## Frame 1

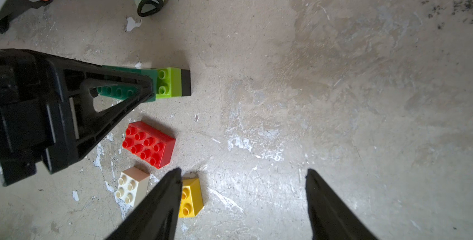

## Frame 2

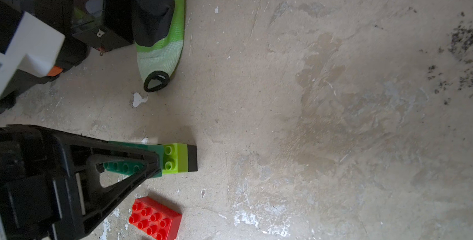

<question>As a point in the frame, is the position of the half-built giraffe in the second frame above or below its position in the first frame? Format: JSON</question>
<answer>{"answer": "below"}</answer>
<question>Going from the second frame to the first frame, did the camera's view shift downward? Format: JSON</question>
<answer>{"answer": "yes"}</answer>
